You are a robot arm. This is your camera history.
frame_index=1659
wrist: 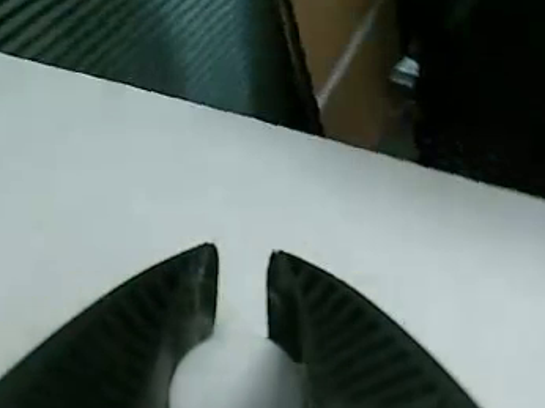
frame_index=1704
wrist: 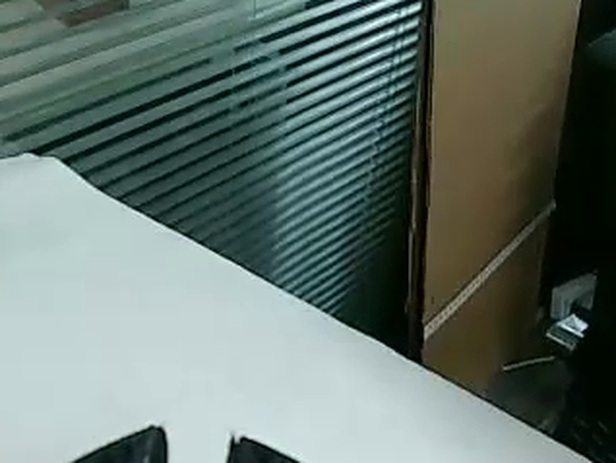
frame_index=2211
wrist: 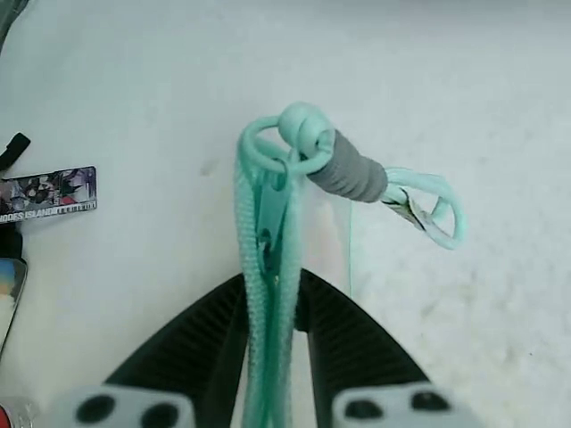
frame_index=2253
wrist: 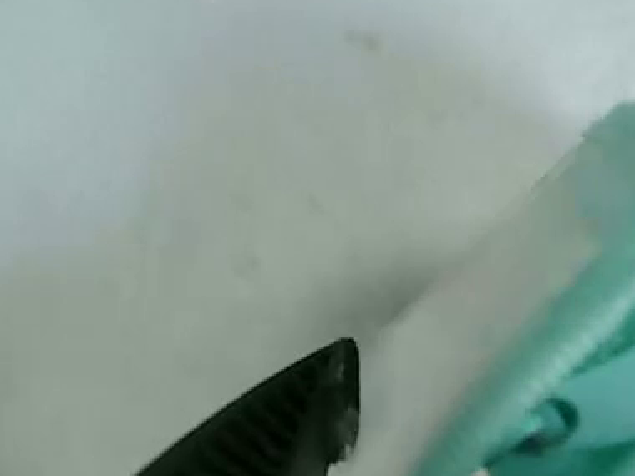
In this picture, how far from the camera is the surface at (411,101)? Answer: The estimated depth of the surface at (411,101) from the camera is 0.314 meters.
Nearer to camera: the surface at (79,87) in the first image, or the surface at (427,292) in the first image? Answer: The surface at (79,87) in the first image and the surface at (427,292) in the first image differ in depth, and the closer of them is the surface at (427,292) in the first image.
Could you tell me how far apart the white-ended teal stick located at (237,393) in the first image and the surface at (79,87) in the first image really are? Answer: A straight line from the white-ended teal stick located at (237,393) in the first image to the surface at (79,87) in the first image would be 0.543 meters long.
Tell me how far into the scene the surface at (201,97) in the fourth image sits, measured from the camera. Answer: The surface at (201,97) in the fourth image is at a depth of 0.344 meters.
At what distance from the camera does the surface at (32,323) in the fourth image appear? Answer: The photo places the surface at (32,323) in the fourth image at a depth of 0.355 meters.
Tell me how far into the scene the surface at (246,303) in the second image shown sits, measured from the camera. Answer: The surface at (246,303) in the second image shown lies at roughly 0.590 meters from the camera.
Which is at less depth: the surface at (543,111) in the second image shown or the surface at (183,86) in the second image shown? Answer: Of the surface at (543,111) in the second image shown and the surface at (183,86) in the second image shown, the lower depth value goes to the surface at (183,86) in the second image shown.
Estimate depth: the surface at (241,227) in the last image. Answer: The surface at (241,227) in the last image lies at roughly 0.331 meters from the camera.
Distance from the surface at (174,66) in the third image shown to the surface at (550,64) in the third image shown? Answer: The surface at (174,66) in the third image shown lies at a distance from the surface at (550,64) in the third image shown of about 0.344 meters.
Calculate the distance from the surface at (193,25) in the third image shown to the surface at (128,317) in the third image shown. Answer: A straight line from the surface at (193,25) in the third image shown to the surface at (128,317) in the third image shown would be 0.303 meters long.
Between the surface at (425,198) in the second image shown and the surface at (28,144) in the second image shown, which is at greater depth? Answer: Seen from the camera, of the surface at (425,198) in the second image shown and the surface at (28,144) in the second image shown the further one is the surface at (425,198) in the second image shown.
